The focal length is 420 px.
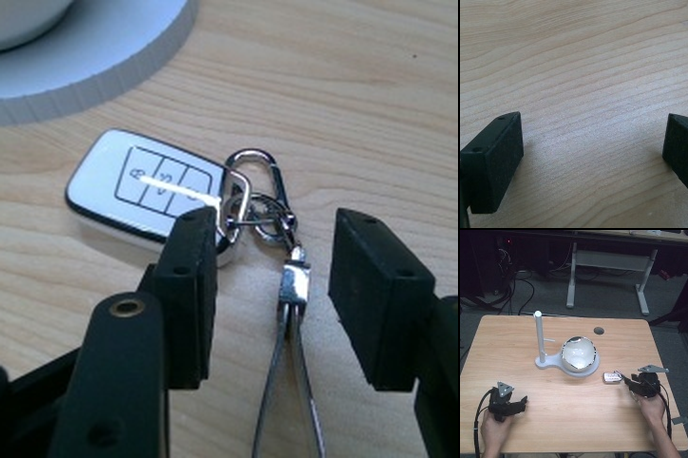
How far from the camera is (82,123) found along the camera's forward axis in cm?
18.8

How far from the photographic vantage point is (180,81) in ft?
0.65

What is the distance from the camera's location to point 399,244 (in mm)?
82

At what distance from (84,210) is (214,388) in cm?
7.5

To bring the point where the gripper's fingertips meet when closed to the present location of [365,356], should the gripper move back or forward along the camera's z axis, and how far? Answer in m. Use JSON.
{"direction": "back", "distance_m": 0.030}

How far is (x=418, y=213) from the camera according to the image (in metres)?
0.16

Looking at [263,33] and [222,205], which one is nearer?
[222,205]

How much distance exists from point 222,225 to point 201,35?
0.13 meters

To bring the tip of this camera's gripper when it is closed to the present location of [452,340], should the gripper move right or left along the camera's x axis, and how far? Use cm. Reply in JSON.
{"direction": "right", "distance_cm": 2.2}

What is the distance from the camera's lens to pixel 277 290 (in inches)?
5.70

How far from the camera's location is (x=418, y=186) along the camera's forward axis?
163 millimetres

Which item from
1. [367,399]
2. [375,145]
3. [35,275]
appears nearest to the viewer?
[367,399]

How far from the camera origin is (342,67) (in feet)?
0.65

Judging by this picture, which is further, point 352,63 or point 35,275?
point 352,63

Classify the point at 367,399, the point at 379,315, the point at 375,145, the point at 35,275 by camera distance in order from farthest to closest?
1. the point at 375,145
2. the point at 35,275
3. the point at 367,399
4. the point at 379,315

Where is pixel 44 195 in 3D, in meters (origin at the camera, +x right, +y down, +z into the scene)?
(-0.074, -0.014, 0.169)

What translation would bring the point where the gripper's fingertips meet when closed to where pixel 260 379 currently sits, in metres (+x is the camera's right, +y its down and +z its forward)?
(-0.002, 0.041, 0.019)

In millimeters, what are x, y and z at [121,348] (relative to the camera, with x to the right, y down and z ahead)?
(-16, 18, 62)

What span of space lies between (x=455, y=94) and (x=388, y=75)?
3.1cm

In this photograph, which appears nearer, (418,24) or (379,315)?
(379,315)

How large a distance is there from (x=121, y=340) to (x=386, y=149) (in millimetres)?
146

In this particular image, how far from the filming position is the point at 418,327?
7.3cm

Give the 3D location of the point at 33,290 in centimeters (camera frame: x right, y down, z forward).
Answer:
(-7.0, 2.2, 15.0)

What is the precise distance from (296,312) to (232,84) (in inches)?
4.64

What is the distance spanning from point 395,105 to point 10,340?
0.594 ft

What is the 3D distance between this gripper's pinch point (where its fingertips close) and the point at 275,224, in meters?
0.04

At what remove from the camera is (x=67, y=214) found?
6.48 inches
